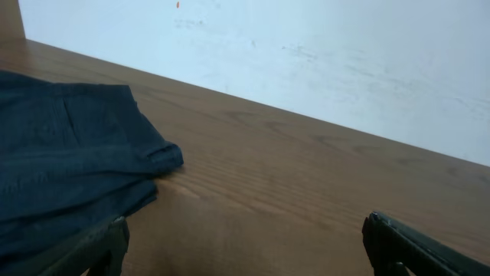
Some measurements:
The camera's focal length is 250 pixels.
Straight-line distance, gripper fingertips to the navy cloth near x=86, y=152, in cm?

Roughly 25 centimetres.

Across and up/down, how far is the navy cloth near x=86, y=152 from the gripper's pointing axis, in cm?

Left 18 centimetres, down 6 centimetres.

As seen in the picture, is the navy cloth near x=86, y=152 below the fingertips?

No.

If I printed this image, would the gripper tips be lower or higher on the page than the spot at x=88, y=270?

Higher.

